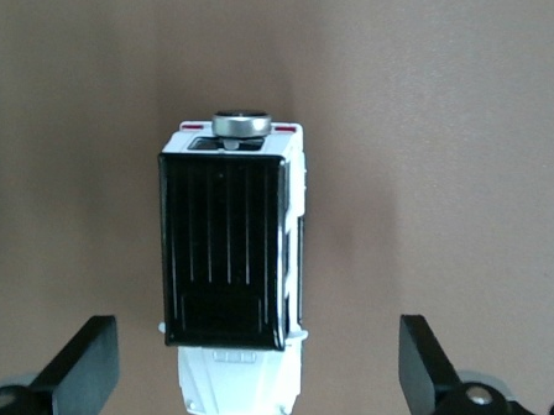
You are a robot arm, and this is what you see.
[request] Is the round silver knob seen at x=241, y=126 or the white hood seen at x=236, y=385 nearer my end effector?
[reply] The white hood.
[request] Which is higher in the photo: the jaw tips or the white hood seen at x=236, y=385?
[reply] The jaw tips.
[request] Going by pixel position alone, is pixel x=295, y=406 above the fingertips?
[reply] No.
